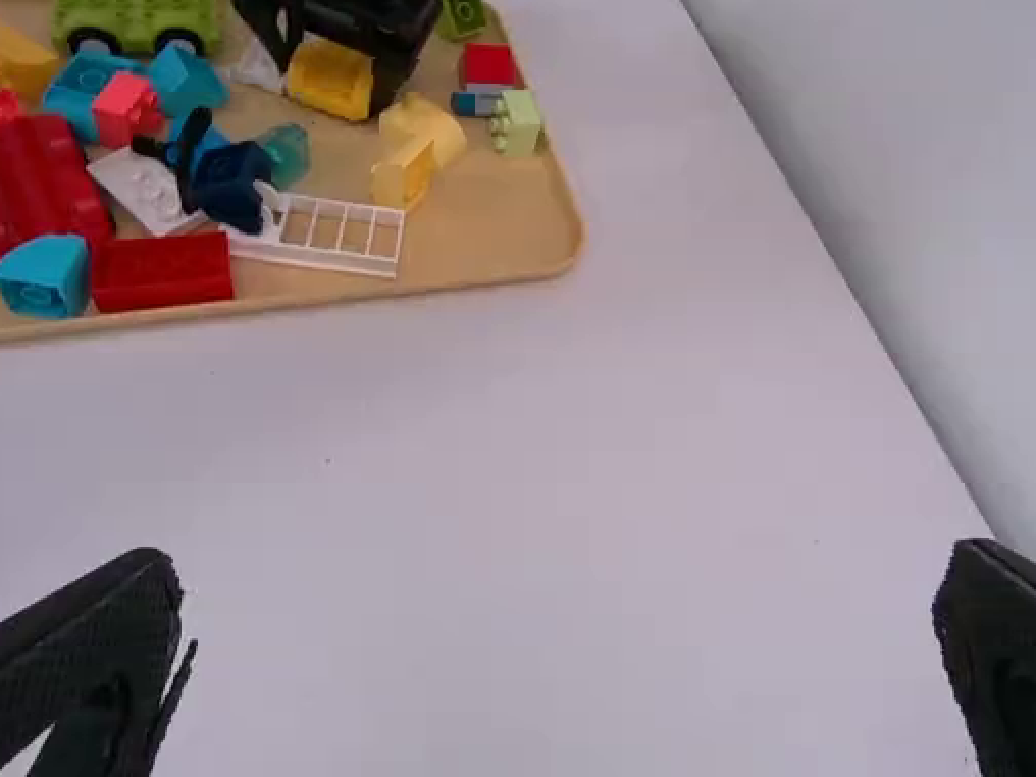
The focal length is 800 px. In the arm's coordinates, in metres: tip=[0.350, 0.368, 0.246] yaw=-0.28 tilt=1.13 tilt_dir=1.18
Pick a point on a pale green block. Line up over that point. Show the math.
Pale green block: at (519, 123)
Going straight down, the gripper lands: below the picture
Offset right in the picture ≈ 0.026 m
Offset up in the picture ≈ 0.368 m
Picture right, in the arm's axes = (cos(yaw), sin(yaw)) = (cos(-0.28), sin(-0.28)) = (0.961, -0.276)
Picture up, in the arm's axes = (-sin(yaw), cos(yaw)) = (0.276, 0.961)
Move = offset right · picture right + offset up · picture up = 0.026 · (0.961, -0.276) + 0.368 · (0.276, 0.961) = (0.127, 0.346) m
New position = tip + move = (0.350, 0.368) + (0.127, 0.346) = (0.477, 0.714) m
Distance to move = √(0.127² + 0.346²) = 0.369 m
Lined up before moving (within 0.02 m)? 0.369 ≥ 0.02, so no
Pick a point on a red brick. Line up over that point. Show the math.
Red brick: at (162, 274)
Going straight down, the gripper lands: below the picture
Offset right in the picture ≈ -0.146 m
Offset up in the picture ≈ 0.219 m
Picture right, in the arm's axes = (cos(yaw), sin(yaw)) = (cos(-0.28), sin(-0.28)) = (0.961, -0.276)
Picture up, in the arm's axes = (-sin(yaw), cos(yaw)) = (0.276, 0.961)
Move = offset right · picture right + offset up · picture up = -0.146 · (0.961, -0.276) + 0.219 · (0.276, 0.961) = (-0.080, 0.251) m
New position = tip + move = (0.350, 0.368) + (-0.080, 0.251) = (0.270, 0.619) m
Distance to move = √((-0.080)² + 0.251²) = 0.263 m
Lined up before moving (within 0.02 m)? 0.263 ≥ 0.02, so no
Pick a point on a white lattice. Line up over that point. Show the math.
White lattice: at (357, 235)
Going straight down, the gripper lands: below the picture
Offset right in the picture ≈ -0.059 m
Offset up in the picture ≈ 0.278 m
Picture right, in the arm's axes = (cos(yaw), sin(yaw)) = (cos(-0.28), sin(-0.28)) = (0.961, -0.276)
Picture up, in the arm's axes = (-sin(yaw), cos(yaw)) = (0.276, 0.961)
Move = offset right · picture right + offset up · picture up = -0.059 · (0.961, -0.276) + 0.278 · (0.276, 0.961) = (0.020, 0.283) m
New position = tip + move = (0.350, 0.368) + (0.020, 0.283) = (0.370, 0.651) m
Distance to move = √(0.020² + 0.283²) = 0.284 m
Lined up before moving (within 0.02 m)? 0.284 ≥ 0.02, so no
